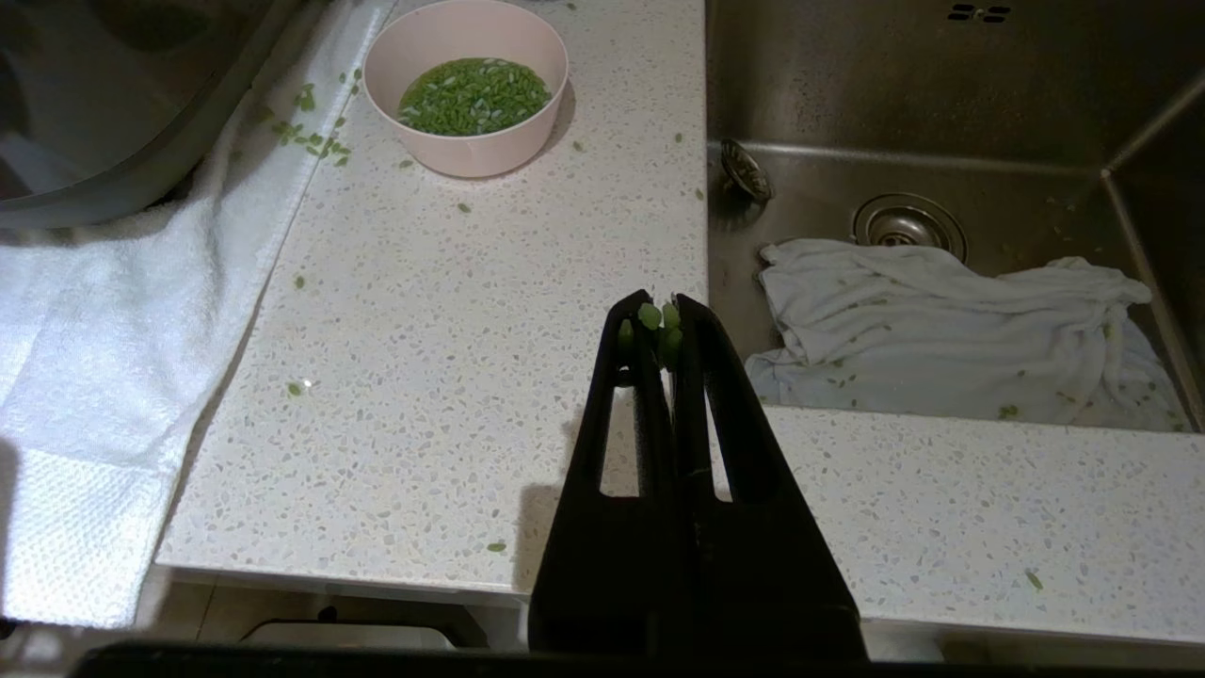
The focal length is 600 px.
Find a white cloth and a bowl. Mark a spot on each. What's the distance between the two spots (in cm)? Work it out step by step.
White cloth: pixel (918, 337), depth ≈ 57.2 cm
Bowl: pixel (457, 29), depth ≈ 38.9 cm
Difference in the image plane ≈ 44.1 cm
Depth difference = 57.2 − 38.9 = 18.3 cm
Straight-line distance = √(difference in the image plane² + depth difference²) = √(44.1² + 18.3²) = 47.7 cm
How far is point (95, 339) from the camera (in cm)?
32.6
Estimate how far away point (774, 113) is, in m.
0.645
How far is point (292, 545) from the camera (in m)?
0.295
